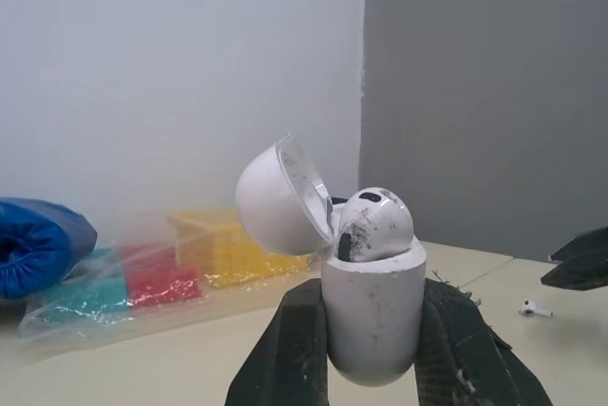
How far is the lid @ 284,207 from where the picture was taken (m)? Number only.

0.071

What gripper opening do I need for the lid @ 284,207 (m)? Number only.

0.017

